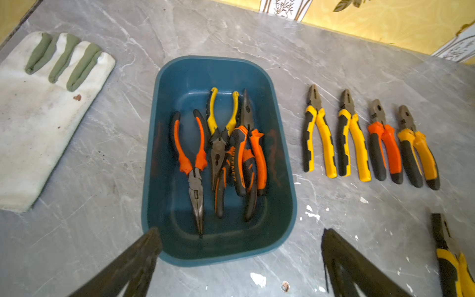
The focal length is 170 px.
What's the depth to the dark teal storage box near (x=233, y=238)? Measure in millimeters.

It's about 220mm away.

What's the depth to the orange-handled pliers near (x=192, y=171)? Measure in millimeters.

It's about 228mm away.

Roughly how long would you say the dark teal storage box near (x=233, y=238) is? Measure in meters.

Best guess, 0.245m.

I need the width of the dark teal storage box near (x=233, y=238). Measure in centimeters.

Best guess: 16.4cm.

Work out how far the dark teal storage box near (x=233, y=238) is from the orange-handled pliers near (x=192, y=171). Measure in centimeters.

Roughly 10.0cm.

